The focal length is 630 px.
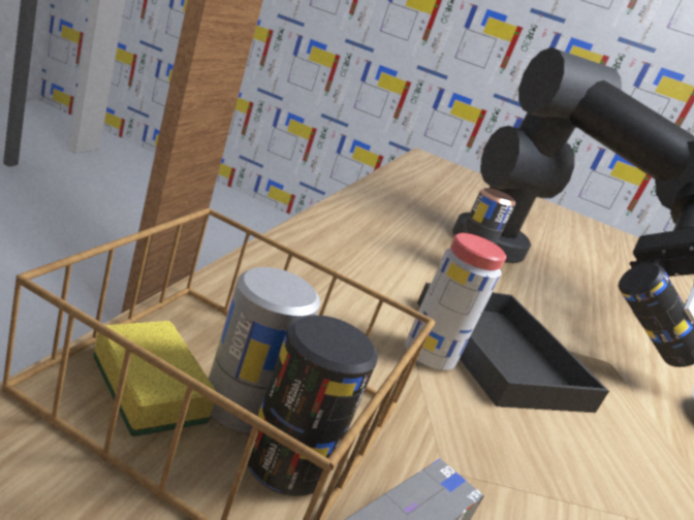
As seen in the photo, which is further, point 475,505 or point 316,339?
point 475,505

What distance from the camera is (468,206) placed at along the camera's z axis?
4.370ft

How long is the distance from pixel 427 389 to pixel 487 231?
337mm

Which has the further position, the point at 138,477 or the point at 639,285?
the point at 639,285

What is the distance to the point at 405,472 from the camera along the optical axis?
1.746ft

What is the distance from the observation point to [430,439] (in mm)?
584

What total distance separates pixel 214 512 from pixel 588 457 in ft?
1.294

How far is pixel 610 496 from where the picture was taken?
1.969 ft

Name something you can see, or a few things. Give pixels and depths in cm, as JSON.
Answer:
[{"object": "jar", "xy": [456, 299], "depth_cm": 65.4}, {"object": "tray", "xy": [526, 361], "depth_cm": 78.0}, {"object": "sponge", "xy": [148, 384], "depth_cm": 46.9}, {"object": "can", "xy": [256, 337], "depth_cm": 46.4}]

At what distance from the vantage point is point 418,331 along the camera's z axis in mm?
686

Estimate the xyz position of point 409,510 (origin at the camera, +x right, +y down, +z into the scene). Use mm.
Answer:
(42, 171, 438)

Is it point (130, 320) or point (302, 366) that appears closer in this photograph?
point (302, 366)

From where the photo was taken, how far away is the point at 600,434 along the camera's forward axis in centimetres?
69.3

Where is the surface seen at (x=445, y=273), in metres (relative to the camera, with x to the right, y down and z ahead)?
(0.100, 0.014, 0.657)

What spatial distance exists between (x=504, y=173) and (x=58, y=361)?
760mm

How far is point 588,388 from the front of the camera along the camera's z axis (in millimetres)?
707

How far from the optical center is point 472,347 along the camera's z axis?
2.358 ft

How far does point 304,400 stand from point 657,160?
28.82 inches
